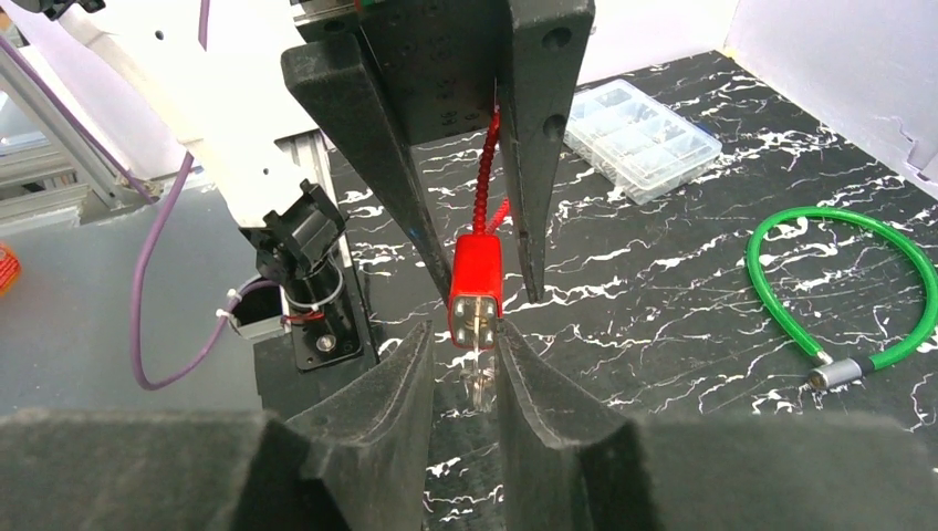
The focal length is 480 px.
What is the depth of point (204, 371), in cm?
50.4
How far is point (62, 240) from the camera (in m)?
0.646
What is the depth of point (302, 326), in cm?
52.0
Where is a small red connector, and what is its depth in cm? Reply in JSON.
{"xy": [473, 292], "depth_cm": 16.3}
